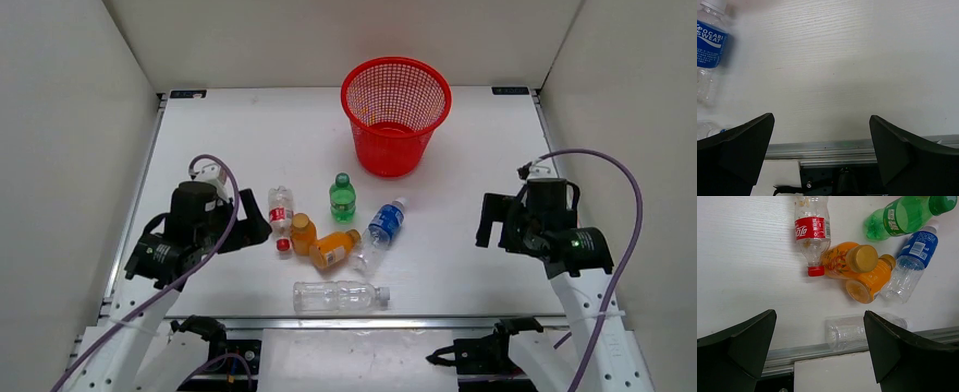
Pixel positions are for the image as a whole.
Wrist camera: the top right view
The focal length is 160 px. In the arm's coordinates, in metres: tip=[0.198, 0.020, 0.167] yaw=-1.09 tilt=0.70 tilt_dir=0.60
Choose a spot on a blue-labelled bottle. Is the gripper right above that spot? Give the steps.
Blue-labelled bottle: pixel (709, 45)
Going straight down, the gripper lands at: (833, 92)
Gap right in the picture ≈ -0.201 m
Gap up in the picture ≈ 0.082 m
Picture right, in the arm's axes = (cos(yaw), sin(yaw)) = (cos(-1.09), sin(-1.09)) = (0.462, -0.887)
Picture up, in the arm's axes = (-sin(yaw), cos(yaw)) = (0.887, 0.462)
Move = gap right * picture right + gap up * picture up = -0.201 * (0.462, -0.887) + 0.082 * (0.887, 0.462) = (-0.020, 0.216) m
Goal = tip + move = (0.198, 0.020) + (-0.020, 0.216) = (0.178, 0.236) m
Length of the move = sqrt((-0.020)^2 + 0.216^2) = 0.217 m
Lined up (within 0.02 m)? 0.217 >= 0.02, so no
